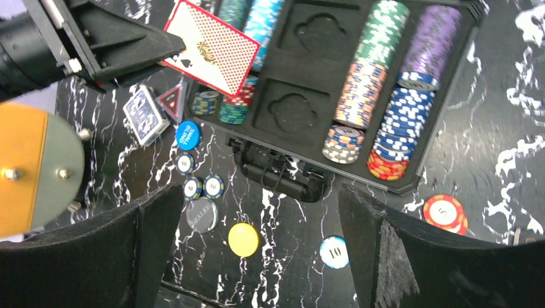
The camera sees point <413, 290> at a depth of 7.1 centimeters.
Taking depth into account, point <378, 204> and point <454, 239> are 3.8 centimeters apart.
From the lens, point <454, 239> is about 7.0 centimeters away.
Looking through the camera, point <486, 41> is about 30.9 centimeters away.
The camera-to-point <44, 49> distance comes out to 23.2 centimeters.
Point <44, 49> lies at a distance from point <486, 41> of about 44.0 centimeters.
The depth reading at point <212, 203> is 45.0 centimeters.
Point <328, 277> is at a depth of 37.1 centimeters.
